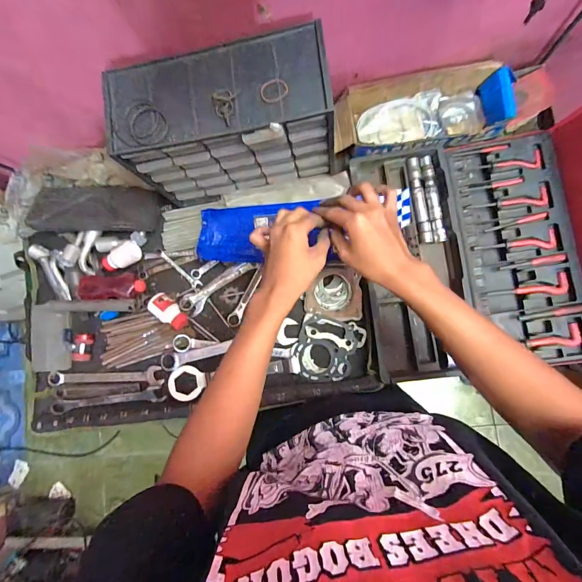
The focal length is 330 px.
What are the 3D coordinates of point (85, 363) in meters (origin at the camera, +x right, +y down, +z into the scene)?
(-0.386, 0.136, 0.618)

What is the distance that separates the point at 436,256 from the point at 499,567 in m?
0.464

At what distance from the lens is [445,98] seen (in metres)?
0.568

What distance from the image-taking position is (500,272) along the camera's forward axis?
21.63 inches

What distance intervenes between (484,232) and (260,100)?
1.357ft

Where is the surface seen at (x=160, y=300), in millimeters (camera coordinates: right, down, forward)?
(-227, 16, 573)

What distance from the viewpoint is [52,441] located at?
4.504 feet

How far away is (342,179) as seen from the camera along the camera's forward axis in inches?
22.33

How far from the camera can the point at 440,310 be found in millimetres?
377

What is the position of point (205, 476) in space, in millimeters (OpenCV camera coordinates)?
(-85, 185, 329)

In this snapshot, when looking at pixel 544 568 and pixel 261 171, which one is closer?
pixel 544 568

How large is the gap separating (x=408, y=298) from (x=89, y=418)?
1.924 ft

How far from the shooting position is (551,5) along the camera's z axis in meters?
0.485

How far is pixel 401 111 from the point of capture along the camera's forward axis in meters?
0.591

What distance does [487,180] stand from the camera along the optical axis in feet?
1.815

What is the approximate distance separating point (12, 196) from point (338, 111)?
0.641m

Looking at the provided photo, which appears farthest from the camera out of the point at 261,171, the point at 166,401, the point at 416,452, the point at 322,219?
the point at 166,401

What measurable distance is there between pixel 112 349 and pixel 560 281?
0.771 meters

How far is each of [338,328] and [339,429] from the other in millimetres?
231

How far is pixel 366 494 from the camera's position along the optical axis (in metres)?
0.252

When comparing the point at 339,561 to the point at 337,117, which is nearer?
the point at 339,561

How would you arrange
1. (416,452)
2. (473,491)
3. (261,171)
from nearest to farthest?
(473,491) < (416,452) < (261,171)
